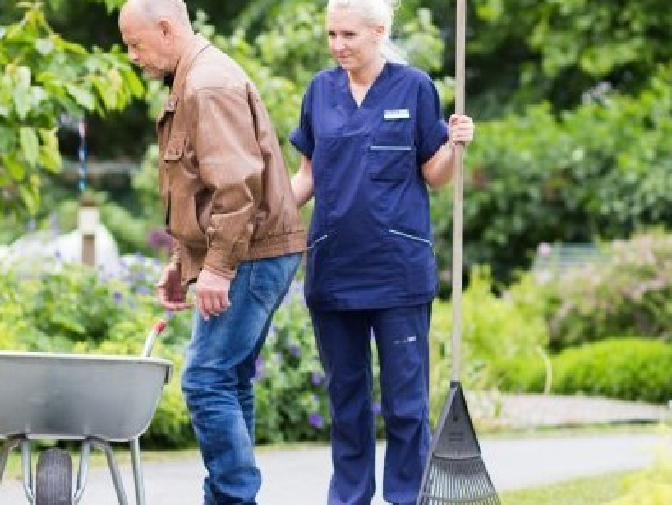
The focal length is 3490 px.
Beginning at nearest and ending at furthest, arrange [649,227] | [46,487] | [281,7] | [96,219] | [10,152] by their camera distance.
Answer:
1. [46,487]
2. [10,152]
3. [96,219]
4. [649,227]
5. [281,7]

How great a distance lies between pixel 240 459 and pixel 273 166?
92cm

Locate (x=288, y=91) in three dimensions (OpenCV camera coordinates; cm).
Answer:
(-35, -117, 2538)

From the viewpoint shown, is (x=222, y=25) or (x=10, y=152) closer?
(x=10, y=152)

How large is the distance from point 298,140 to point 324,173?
12.8 inches

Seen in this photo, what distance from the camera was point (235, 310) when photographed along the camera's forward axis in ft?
35.0

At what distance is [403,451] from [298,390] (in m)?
7.28

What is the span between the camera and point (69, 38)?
162 feet

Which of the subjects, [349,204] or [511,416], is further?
[511,416]

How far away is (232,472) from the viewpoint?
1083cm

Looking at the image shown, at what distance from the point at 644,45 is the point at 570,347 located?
194 inches

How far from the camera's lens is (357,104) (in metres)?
11.3

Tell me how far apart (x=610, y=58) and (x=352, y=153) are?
2066 centimetres

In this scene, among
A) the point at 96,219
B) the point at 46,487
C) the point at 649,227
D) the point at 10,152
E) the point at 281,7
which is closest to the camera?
the point at 46,487

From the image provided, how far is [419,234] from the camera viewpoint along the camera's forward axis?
11173mm

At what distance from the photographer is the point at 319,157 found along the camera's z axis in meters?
11.3

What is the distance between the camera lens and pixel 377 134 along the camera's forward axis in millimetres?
11127

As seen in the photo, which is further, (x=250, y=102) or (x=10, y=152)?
(x=10, y=152)

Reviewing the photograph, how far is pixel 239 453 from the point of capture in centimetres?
1082

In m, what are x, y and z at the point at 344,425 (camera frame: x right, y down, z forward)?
(0.03, 0.57, 11.44)

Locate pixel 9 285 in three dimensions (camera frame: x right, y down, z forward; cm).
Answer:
(-166, 17, 1764)

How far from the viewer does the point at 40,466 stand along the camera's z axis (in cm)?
1015

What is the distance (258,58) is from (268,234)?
19334 mm
